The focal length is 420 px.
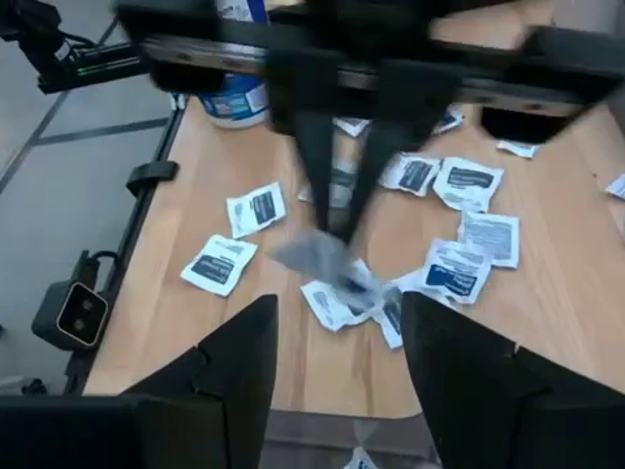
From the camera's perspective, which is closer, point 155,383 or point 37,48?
point 155,383

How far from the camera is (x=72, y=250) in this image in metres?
1.561

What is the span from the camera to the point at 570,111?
0.171 m

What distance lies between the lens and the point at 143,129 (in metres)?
1.987

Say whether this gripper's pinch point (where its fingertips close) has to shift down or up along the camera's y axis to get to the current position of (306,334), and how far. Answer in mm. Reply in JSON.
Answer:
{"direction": "down", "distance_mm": 56}

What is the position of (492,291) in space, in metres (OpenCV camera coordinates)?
(0.131, 0.041, 0.310)

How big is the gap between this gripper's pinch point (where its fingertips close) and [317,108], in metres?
0.077

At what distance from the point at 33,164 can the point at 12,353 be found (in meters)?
1.066

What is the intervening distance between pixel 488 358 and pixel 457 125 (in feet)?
1.282

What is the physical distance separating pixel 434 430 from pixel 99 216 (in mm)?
1799

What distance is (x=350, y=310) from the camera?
0.320 meters

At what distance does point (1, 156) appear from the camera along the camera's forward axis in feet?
6.891

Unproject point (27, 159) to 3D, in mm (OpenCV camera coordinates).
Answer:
(-1417, -373, 2029)

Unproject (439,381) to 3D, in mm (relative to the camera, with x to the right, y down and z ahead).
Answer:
(25, 29, 83)

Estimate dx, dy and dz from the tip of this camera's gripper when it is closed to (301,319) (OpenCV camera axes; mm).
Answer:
(-15, 47, 219)

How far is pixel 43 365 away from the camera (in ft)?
4.157

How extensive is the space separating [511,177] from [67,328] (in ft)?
1.267

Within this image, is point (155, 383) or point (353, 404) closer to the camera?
point (155, 383)

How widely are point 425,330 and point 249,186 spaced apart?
1.180 ft

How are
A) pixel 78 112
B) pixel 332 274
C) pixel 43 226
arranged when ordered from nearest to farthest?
pixel 332 274 < pixel 43 226 < pixel 78 112

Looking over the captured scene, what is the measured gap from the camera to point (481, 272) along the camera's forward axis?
31.7 centimetres

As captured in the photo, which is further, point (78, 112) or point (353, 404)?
point (78, 112)

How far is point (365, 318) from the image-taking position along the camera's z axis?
0.315 meters

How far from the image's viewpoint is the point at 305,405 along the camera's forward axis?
0.947 feet

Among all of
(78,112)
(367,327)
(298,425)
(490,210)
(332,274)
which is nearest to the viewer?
(332,274)

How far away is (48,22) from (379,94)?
668 millimetres

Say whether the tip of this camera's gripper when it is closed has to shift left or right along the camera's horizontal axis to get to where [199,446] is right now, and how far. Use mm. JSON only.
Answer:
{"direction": "left", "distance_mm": 19}
